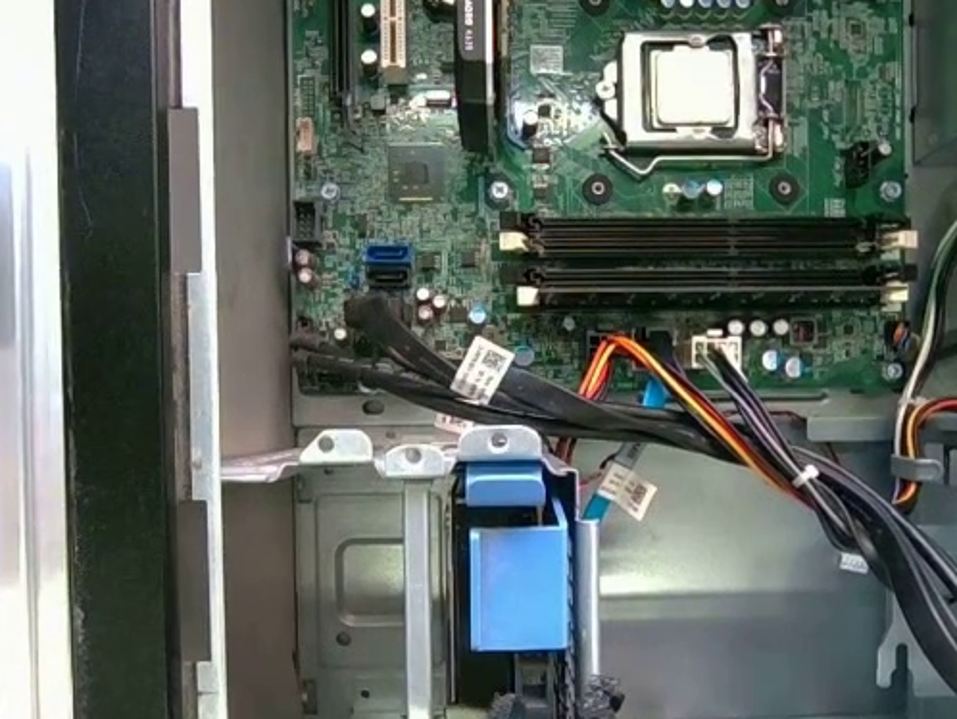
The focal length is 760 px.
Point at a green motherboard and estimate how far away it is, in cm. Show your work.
Pixel: (385, 173)
Opposite edges: (294, 177), (904, 177)
Size in pixels = 904 - 294 = 610 px
Physical size ≈ 24.3 cm
Depth = focal length * physical size / size in pixels = 760 * 24.3 / 610 = 30.3 cm
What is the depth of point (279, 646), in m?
0.28
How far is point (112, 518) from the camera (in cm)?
14.1
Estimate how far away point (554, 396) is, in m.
0.23
